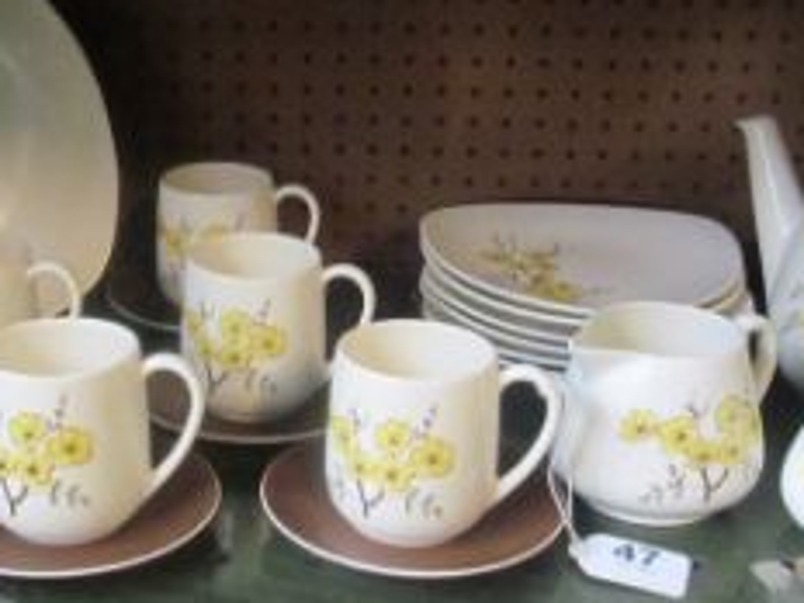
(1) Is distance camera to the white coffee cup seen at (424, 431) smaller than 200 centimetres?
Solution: yes
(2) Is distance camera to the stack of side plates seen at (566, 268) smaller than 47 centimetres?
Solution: no
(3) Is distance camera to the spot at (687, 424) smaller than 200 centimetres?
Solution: yes
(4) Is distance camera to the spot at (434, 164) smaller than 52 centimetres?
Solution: no
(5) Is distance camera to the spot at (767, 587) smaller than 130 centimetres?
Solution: yes
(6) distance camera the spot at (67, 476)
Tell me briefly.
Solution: Measured from the camera, the spot at (67, 476) is 88.9 centimetres away.
